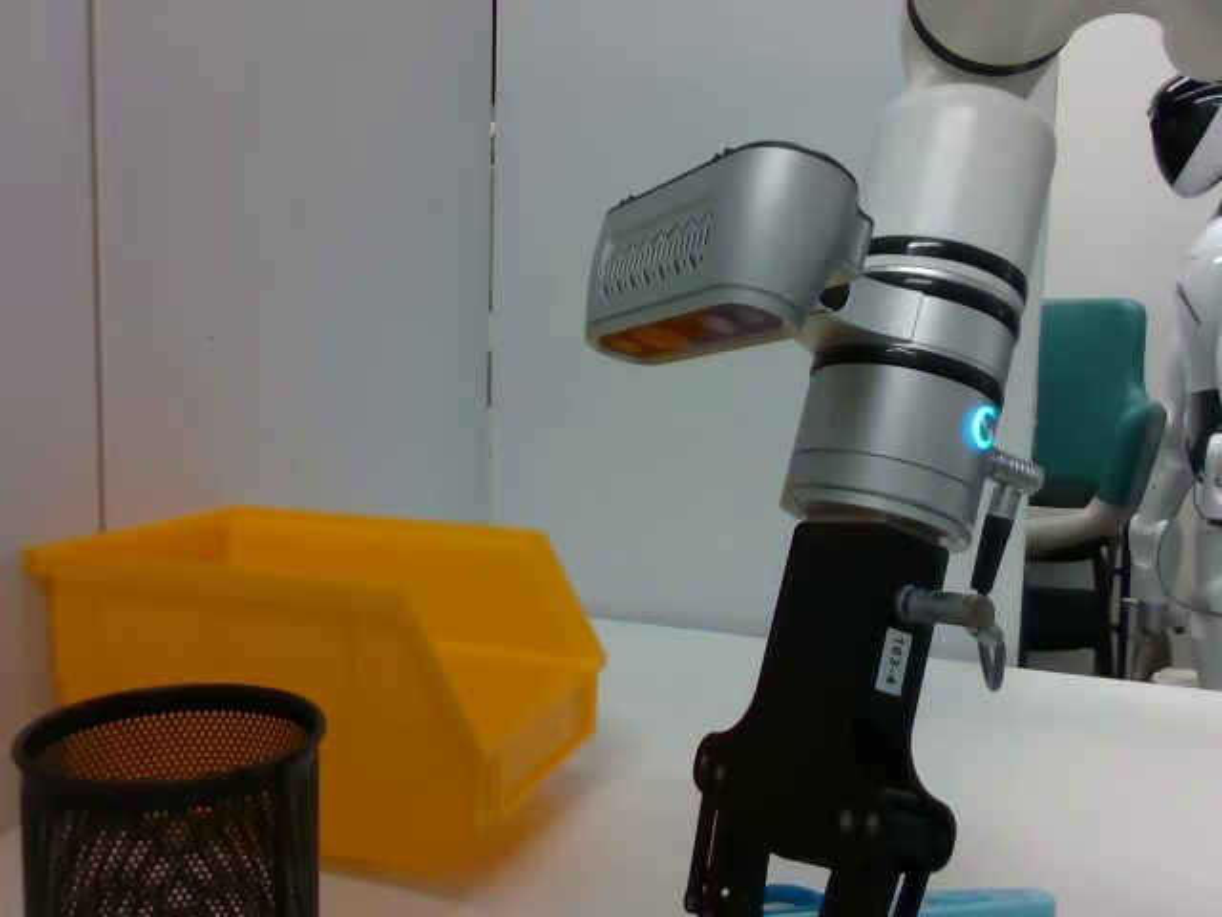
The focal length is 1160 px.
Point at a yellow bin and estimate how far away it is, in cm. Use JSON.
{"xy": [392, 663], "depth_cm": 44.7}
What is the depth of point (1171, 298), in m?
2.265
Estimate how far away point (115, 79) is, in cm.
53.5
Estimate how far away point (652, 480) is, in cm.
87.5
